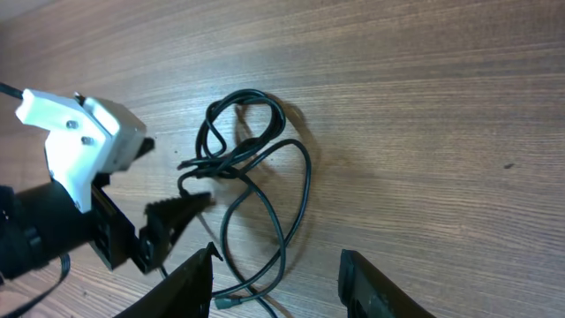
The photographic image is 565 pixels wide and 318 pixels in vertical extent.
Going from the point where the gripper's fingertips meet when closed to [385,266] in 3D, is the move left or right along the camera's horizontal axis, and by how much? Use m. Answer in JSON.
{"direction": "right", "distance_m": 0.104}

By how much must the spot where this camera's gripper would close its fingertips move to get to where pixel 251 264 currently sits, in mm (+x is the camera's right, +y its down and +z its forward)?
(-34, 92, 247)

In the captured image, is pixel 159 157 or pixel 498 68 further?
pixel 159 157

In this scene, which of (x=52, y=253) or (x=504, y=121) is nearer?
(x=52, y=253)

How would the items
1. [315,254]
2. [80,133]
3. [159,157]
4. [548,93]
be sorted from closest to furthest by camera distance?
[80,133], [548,93], [315,254], [159,157]

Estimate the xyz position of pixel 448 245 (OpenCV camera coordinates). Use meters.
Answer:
(0.154, 0.079, 0.258)

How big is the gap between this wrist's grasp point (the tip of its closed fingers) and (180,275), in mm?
34

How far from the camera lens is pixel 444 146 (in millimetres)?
265

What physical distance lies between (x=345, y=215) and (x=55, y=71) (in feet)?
2.034

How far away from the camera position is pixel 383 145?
0.288m

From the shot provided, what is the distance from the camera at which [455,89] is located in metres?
0.264

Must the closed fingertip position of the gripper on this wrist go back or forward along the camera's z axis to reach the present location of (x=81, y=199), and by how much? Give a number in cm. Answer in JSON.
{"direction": "forward", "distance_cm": 11.6}

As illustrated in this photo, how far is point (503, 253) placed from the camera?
0.240 metres

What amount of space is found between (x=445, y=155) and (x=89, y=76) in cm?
57.1

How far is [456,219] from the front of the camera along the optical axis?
0.256 m

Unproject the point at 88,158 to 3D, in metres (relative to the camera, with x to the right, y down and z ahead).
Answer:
(-0.137, 0.000, 0.203)

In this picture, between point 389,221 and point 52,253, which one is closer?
point 52,253

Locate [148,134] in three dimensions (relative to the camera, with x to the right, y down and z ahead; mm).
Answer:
(-198, -36, 433)

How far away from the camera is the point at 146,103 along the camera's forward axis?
439mm

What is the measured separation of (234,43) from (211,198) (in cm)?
20.5

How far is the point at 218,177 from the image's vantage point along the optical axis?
37.0 centimetres

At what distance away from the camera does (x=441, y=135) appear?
10.48 inches

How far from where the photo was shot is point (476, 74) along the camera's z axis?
10.14 inches

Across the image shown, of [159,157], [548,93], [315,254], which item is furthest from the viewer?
[159,157]

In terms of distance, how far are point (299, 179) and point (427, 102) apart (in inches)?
5.95

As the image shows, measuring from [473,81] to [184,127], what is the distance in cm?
34.5

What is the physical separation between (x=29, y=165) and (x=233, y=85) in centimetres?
50.4
